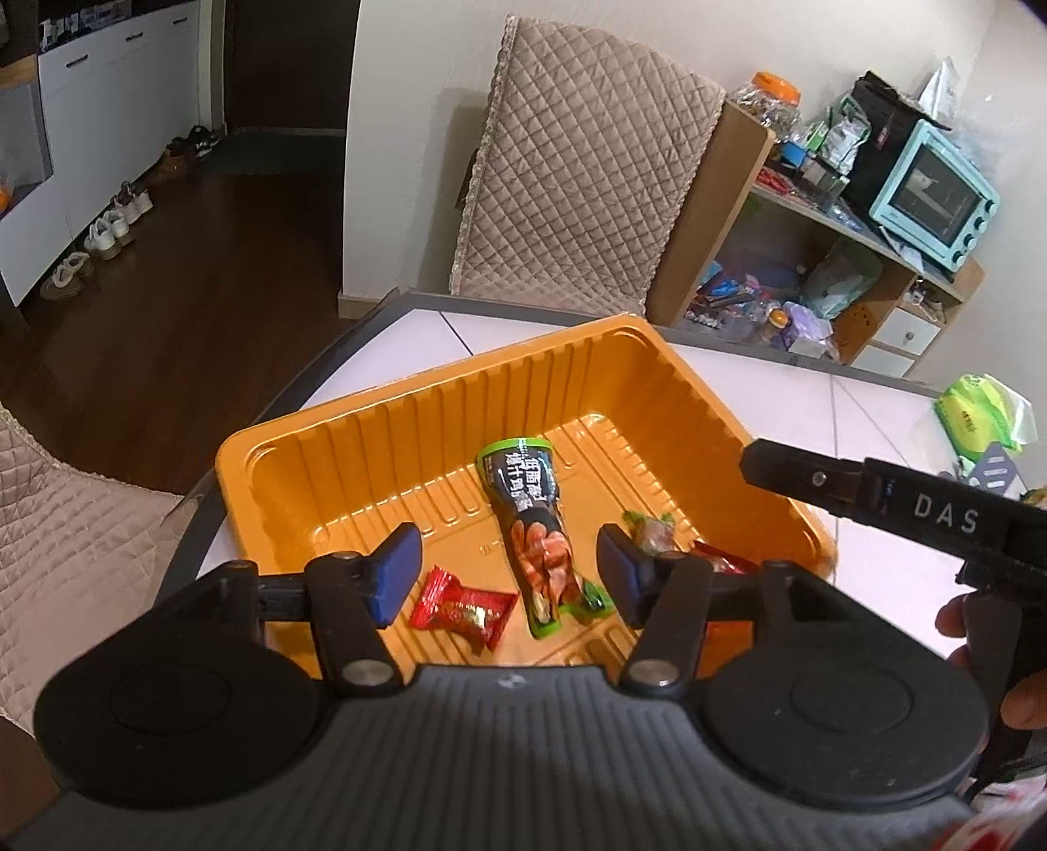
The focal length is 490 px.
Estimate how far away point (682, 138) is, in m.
0.80
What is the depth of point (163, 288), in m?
1.33
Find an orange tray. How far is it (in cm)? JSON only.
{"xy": [638, 433], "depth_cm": 32.8}
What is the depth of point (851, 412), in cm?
44.3
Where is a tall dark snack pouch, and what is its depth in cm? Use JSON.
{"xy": [517, 476], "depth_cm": 27.5}
